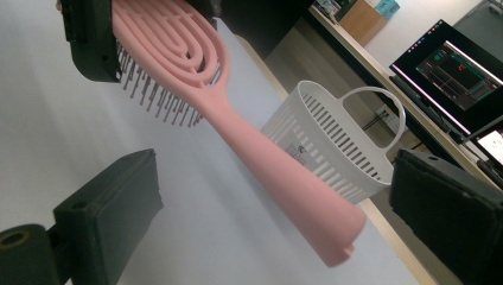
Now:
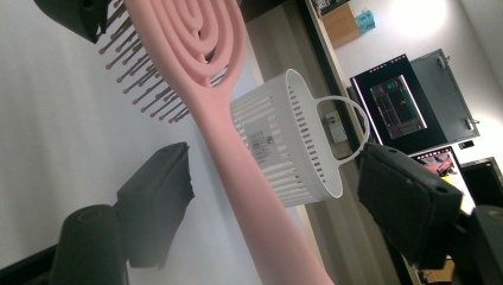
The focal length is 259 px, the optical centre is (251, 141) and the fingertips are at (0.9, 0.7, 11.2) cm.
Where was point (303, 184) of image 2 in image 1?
[346, 180]
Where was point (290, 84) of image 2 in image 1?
[305, 94]
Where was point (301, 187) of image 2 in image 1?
[346, 182]
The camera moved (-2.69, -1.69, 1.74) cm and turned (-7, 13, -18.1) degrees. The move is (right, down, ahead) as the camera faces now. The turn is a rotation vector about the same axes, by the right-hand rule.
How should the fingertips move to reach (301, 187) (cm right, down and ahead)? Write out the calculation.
Same point in image 1: (346, 182)
Lens distortion: small
Corrected for the turn = (346, 182) rotated by (7, -13, 18.1) degrees = (272, 166)
Disparity in x = 272 - 301 = -29 px
Pixels from centre = 272 - 251 = 21 px
Depth = (focal length * move right - pixels from centre * move ahead) / disparity = (259 * (-2.69) - 21 * 1.74) / (-29) = (-696.71 - 36.54) / (-29) = -733.25 / (-29) = 25.3 cm
Right of the camera = (x - centre x) * depth / focal length = (301 - 251) * 25.3 / 259 = 4.9 cm
Down from the camera = (y - centre y) * depth / focal length = (187 - 141) * 25.3 / 259 = 4.5 cm
From the fingertips = (right, down, depth) - fingertips = (4.9, 4.5, 25.3) - (0.9, 0.7, 11.2) = (4.0, 3.8, 14.1) cm
Between the fingers? no
